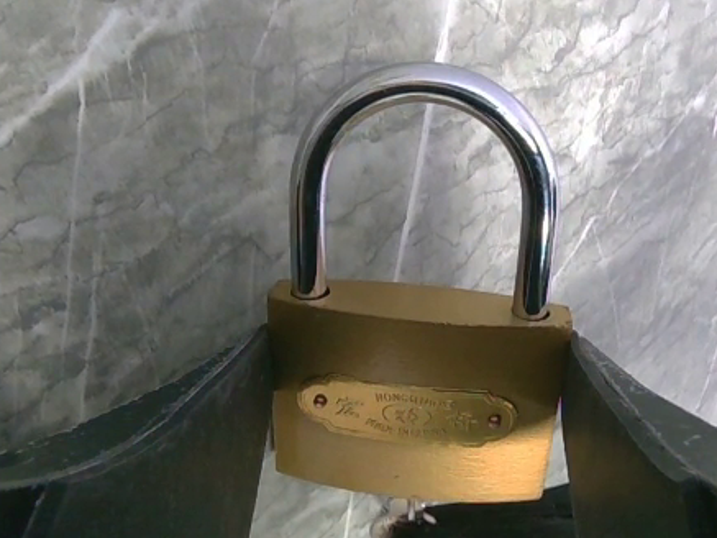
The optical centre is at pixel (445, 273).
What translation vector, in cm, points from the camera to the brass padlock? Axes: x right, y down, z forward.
(-0.5, 2.6, 14.0)
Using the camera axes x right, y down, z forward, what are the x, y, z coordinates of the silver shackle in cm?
(-0.1, -3.4, 11.6)
